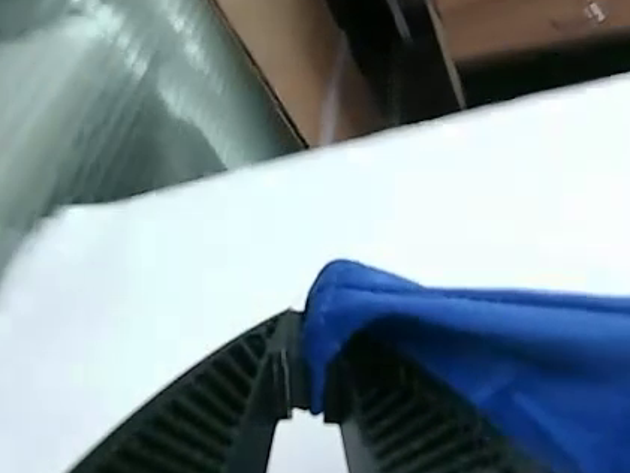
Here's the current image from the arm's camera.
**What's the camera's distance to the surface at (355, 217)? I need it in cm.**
51 centimetres.

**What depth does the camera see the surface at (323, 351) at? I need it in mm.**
124 millimetres.

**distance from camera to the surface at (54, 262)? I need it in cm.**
63 centimetres.

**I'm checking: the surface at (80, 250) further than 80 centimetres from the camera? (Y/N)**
N.

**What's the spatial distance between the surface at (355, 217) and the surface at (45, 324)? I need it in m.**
0.28 metres.

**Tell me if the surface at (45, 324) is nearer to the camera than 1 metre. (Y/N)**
Y.

